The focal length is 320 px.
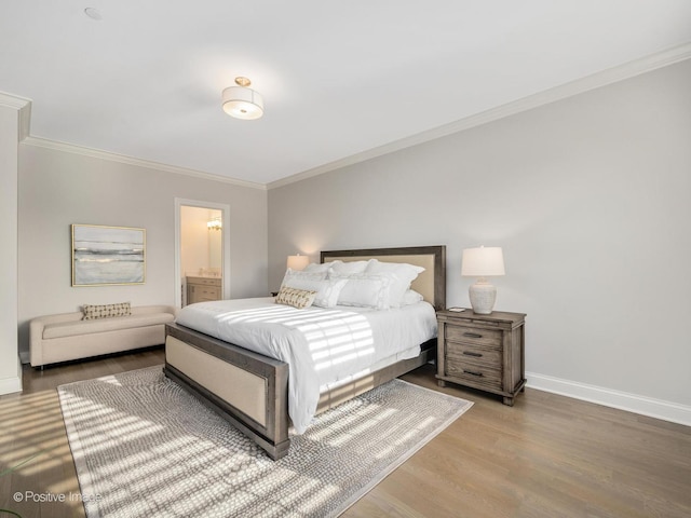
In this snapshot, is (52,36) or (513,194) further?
(513,194)

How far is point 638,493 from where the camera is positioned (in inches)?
63.0

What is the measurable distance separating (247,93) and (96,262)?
10.8 ft

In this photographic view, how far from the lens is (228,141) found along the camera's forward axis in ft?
12.8

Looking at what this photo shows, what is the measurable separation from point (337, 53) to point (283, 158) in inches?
95.0

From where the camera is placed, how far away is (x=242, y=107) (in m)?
2.59

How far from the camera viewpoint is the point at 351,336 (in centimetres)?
238

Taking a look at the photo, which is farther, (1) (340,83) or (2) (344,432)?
(1) (340,83)

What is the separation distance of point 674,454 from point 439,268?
6.90 ft

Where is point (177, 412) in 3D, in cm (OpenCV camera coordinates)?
(-127, 117, 245)

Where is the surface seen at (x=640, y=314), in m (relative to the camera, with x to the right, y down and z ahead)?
(2.22, 0.42, 2.42)

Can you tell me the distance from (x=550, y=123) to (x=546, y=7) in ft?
3.87

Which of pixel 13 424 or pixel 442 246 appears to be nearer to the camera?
pixel 13 424

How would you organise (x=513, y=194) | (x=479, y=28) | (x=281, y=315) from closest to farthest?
(x=479, y=28) → (x=281, y=315) → (x=513, y=194)

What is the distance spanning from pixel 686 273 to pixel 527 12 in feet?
6.77

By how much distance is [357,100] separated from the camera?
2.95 meters

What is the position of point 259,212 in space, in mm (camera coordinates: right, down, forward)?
(-1592, -871, 5980)

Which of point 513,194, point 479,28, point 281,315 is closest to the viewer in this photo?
point 479,28

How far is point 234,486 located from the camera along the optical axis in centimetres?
165

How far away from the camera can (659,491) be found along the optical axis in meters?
1.61

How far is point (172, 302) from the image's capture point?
4871 millimetres

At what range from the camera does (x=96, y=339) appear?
3.79 m

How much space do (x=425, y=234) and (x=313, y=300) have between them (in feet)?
4.97
